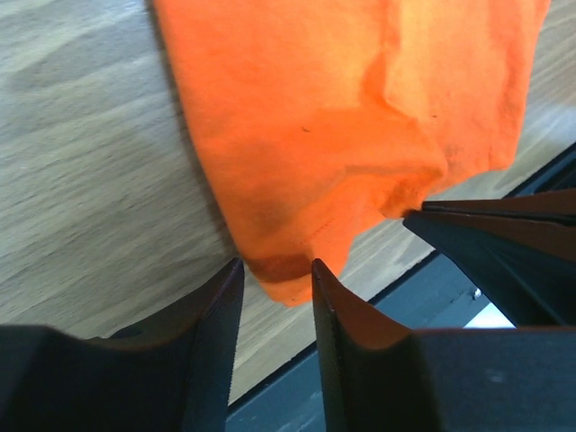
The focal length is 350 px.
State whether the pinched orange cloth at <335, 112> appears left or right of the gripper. right
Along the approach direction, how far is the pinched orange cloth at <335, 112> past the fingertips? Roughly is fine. 2 inches
